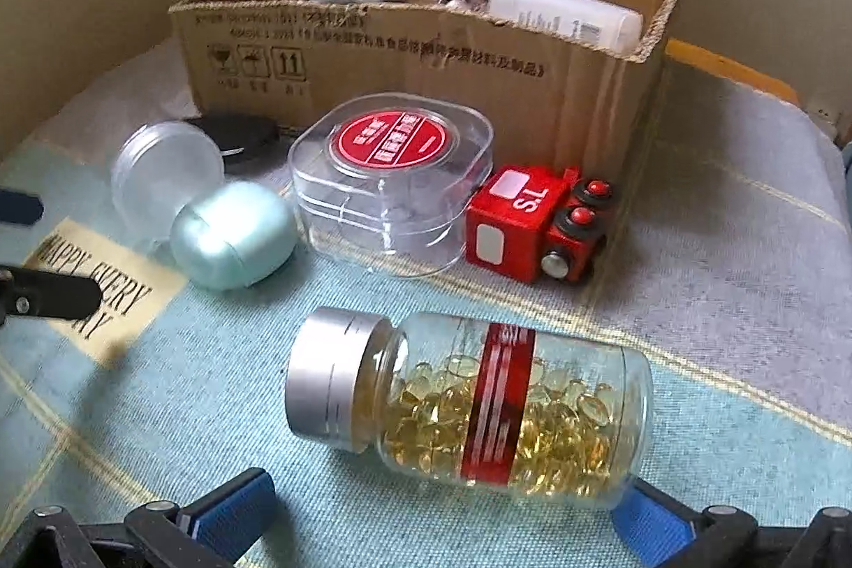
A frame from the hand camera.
Query: Confirm or deny: the pill jar at pixel (473,409) is wider than 0.09 m. Answer in JSON.
Result: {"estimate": false}
Query: Please identify which of the red toy train at pixel (533,227) and the pill jar at pixel (473,409) is nearest the camera. Answer in JSON.
Result: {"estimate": "pill jar"}
Query: Length of the straight line joining the box at pixel (393,66) and the tub at pixel (393,185)? Use m. Roughly is fine. Answer in JSON.
Result: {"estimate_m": 0.07}
Query: I'm trying to tell which is farther from the camera, the white bottle at pixel (568,21) or the blanket at pixel (742,367). Answer in JSON.
Result: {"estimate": "white bottle"}
